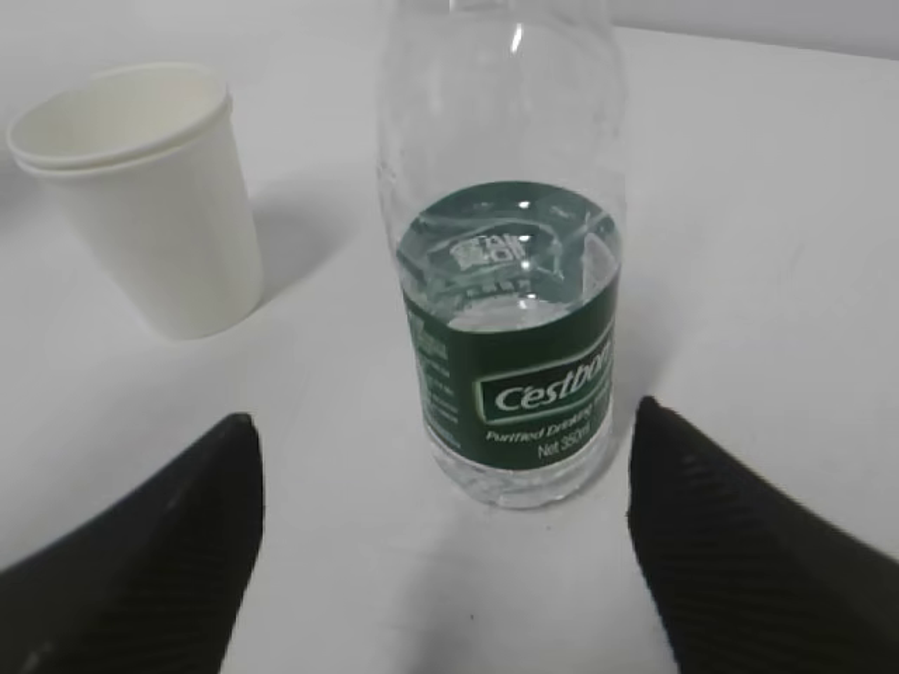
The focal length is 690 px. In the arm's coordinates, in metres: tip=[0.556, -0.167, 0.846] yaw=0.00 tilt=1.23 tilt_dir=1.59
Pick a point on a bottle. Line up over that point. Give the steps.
Bottle: pixel (507, 280)
Where the gripper would land: (467, 639)
Offset right in the picture ~ 0.015 m
Offset up in the picture ~ 0.039 m
Picture right, in the arm's axes = (cos(yaw), sin(yaw)) = (cos(0.00), sin(0.00)) = (1.000, 0.000)
Picture up, in the arm's axes = (-sin(yaw), cos(yaw)) = (0.000, 1.000)
Move = offset right * picture right + offset up * picture up = 0.015 * (1.000, 0.000) + 0.039 * (0.000, 1.000) = (0.015, 0.039) m
Target = tip + move = (0.556, -0.167) + (0.015, 0.039) = (0.571, -0.128) m
Length of the move = sqrt(0.015**2 + 0.039**2) = 0.042 m
Already lined up (within 0.02 m)? 0.042 >= 0.02, so no
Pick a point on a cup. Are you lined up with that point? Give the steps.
Cup: pixel (142, 195)
Where the gripper would land: (467, 639)
Offset right in the picture ~ -0.098 m
Offset up in the picture ~ 0.123 m
Picture right, in the arm's axes = (cos(yaw), sin(yaw)) = (cos(0.00), sin(0.00)) = (1.000, 0.000)
Picture up, in the arm's axes = (-sin(yaw), cos(yaw)) = (0.000, 1.000)
Move = offset right * picture right + offset up * picture up = -0.098 * (1.000, 0.000) + 0.123 * (0.000, 1.000) = (-0.098, 0.123) m
Target = tip + move = (0.556, -0.167) + (-0.098, 0.123) = (0.458, -0.044) m
Length of the move = sqrt((-0.098)**2 + 0.123**2) = 0.157 m
Lined up (within 0.02 m)? 0.157 >= 0.02, so no
